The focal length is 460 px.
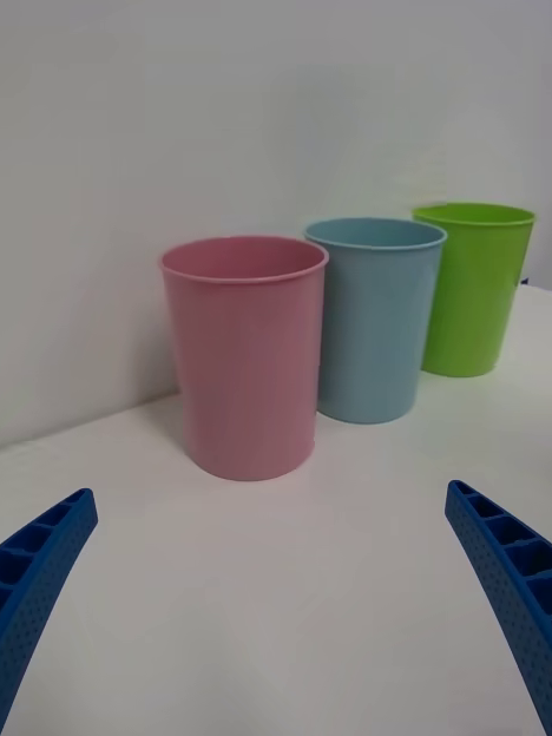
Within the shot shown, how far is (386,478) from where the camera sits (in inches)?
19.49

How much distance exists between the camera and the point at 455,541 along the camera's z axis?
414 mm

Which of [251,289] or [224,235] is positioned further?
[224,235]

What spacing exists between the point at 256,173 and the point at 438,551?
46.9 cm

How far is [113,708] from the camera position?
0.30 m

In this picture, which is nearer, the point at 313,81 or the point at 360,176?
the point at 313,81

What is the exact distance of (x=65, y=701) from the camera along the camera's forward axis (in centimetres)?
30.6

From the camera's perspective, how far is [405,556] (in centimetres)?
40.3

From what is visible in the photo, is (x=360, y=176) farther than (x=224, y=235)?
Yes

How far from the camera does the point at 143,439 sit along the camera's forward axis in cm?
56.0

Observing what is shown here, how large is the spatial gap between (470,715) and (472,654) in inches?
1.63

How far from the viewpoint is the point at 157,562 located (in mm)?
406

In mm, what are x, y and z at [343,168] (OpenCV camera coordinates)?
(94, -278, 641)

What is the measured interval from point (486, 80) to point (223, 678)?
2.804ft

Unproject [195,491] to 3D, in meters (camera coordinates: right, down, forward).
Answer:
(-0.084, 0.129, 0.483)

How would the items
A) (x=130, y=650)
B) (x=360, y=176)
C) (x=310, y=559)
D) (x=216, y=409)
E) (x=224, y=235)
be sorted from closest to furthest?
(x=130, y=650) → (x=310, y=559) → (x=216, y=409) → (x=224, y=235) → (x=360, y=176)

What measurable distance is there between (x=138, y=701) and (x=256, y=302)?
11.80 inches

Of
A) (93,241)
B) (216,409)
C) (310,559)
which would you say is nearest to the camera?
(310,559)

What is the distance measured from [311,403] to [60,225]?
32.7 cm

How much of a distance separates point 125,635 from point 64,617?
0.06m

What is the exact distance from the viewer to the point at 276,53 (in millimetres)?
530

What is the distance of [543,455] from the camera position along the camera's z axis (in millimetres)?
514

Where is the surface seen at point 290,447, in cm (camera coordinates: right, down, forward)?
(1.6, 8.4, 49.0)
